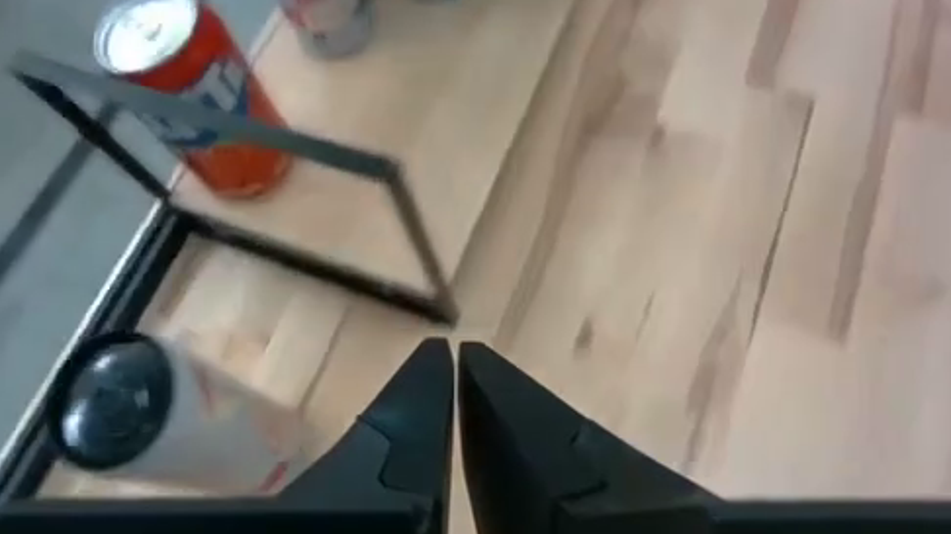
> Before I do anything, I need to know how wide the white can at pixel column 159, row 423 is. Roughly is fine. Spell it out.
Fifty millimetres.
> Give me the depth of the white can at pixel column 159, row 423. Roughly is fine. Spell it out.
Two hundred thirty-one millimetres.
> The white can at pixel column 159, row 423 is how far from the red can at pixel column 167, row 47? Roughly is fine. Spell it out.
One hundred sixty-nine millimetres.
